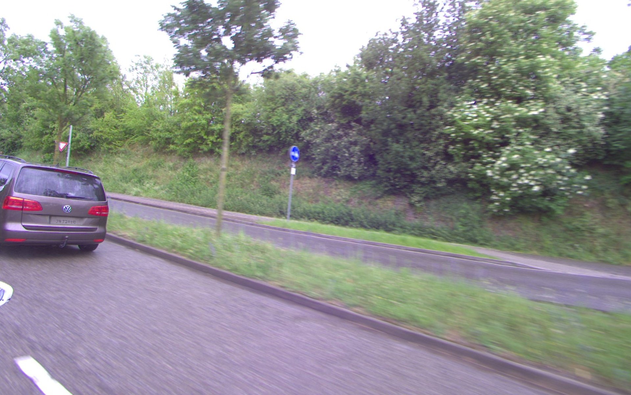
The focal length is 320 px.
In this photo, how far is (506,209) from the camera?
12.9 m

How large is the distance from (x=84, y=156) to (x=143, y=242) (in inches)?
1038

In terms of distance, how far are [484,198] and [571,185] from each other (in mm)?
2942

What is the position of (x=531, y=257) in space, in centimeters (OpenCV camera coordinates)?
(736, 168, 1113)

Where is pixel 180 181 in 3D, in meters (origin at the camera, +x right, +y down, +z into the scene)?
(-9.21, -1.60, 21.96)

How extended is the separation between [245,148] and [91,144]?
16703 mm

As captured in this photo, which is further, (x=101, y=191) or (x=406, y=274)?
(x=101, y=191)

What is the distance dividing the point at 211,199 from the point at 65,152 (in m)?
19.7

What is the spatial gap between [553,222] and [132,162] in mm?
27130

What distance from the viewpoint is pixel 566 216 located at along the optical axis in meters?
12.5

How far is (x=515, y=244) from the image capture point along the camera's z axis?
1212 cm

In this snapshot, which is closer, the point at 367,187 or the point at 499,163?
the point at 499,163

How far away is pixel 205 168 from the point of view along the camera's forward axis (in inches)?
846

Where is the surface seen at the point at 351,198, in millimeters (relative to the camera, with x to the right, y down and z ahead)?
(1752, -386, 16294)

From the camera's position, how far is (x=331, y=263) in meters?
6.28

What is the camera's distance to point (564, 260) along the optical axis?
11.0 metres

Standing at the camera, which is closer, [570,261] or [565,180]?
[570,261]

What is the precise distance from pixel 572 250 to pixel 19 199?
51.2 feet

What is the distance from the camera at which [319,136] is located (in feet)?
59.1

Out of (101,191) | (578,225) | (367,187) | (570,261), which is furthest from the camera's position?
(367,187)

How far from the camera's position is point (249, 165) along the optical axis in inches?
806

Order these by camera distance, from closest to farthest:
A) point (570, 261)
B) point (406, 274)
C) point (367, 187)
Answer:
point (406, 274) < point (570, 261) < point (367, 187)

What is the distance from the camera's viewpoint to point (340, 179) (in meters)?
17.1
